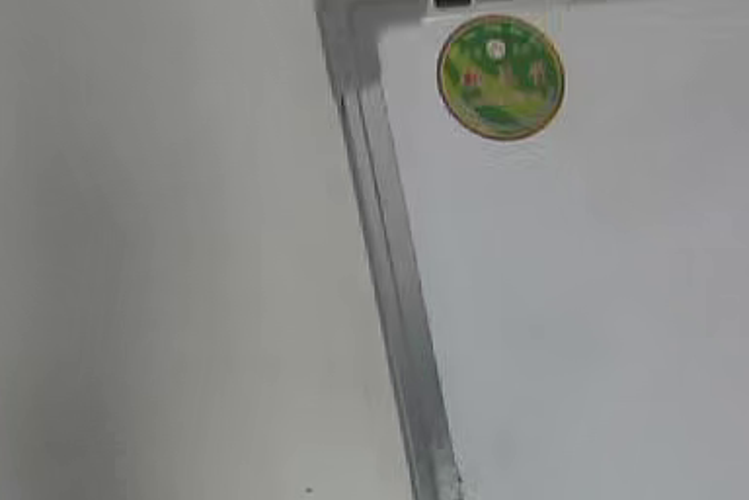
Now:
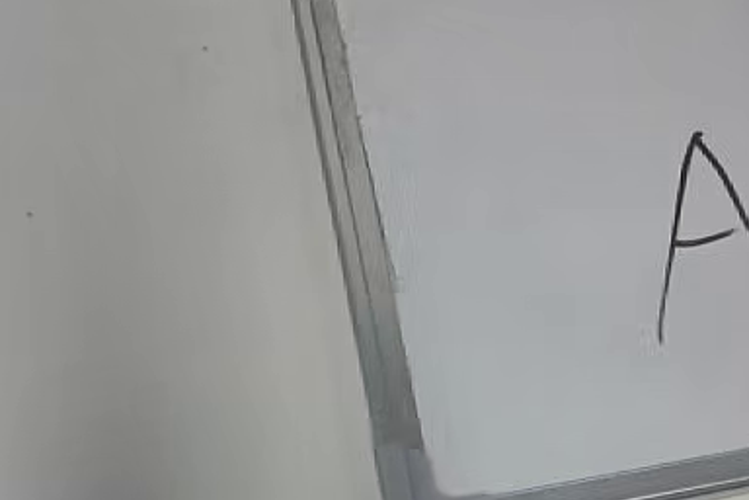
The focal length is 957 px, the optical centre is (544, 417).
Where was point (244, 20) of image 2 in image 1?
[337, 446]
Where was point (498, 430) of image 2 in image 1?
out of view
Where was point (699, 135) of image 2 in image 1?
out of view
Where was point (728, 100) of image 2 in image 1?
out of view
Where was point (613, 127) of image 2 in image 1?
out of view
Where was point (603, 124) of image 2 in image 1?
out of view
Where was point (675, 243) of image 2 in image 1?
out of view
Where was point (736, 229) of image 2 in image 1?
out of view
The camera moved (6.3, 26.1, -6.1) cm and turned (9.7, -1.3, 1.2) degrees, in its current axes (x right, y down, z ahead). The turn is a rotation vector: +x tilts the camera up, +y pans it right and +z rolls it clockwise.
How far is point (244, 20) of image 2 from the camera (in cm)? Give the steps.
In image 1: (337, 446)
Lens distortion: small
Corrected for the turn = (337, 446) rotated by (-9.7, 1.3, -1.2) degrees = (358, 614)
Shift in y = 614 − 20 = 594 px
Pixels from centre = 614 − 417 = 197 px
Depth = (focal length × move down − pixels from centre × move ahead) / shift = (957 × 26.1 − 197 × (-6.1)) / 594 = (24977.7 − (-1201.7)) / 594 = 26179.4 / 594 = 44.1 cm
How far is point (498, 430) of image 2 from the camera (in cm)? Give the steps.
In image 1: out of view, so can't triangulate
Depth ≈ 40.3 cm
